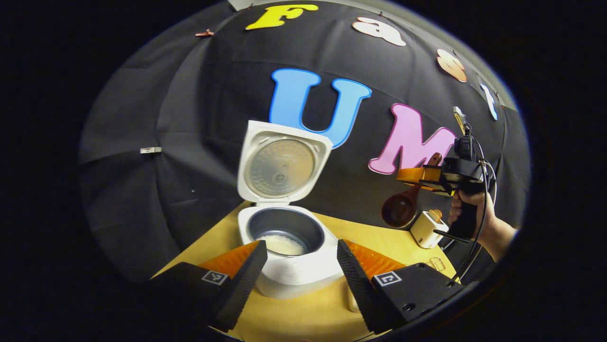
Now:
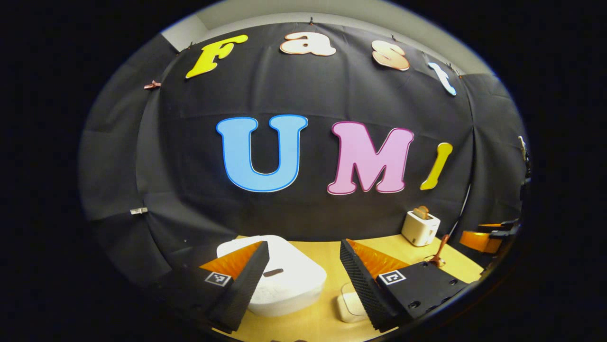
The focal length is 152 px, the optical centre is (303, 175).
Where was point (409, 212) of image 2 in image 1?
[424, 211]
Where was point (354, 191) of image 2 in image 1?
[392, 173]
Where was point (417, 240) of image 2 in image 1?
[424, 241]
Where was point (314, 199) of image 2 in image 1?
[352, 171]
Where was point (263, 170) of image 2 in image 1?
[312, 126]
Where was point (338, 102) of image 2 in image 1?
[401, 87]
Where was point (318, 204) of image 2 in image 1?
[354, 177]
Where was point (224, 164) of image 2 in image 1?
[270, 110]
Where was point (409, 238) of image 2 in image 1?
[416, 238]
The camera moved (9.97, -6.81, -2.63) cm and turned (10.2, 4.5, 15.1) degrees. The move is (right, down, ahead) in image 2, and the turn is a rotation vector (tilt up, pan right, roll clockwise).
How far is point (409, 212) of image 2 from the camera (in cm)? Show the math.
Same point in image 1: (424, 211)
Lens distortion: too large to triangulate
Depth ≈ 64.5 cm
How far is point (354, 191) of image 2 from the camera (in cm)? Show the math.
Same point in image 1: (392, 173)
Lens distortion: too large to triangulate
Depth ≈ 58.6 cm
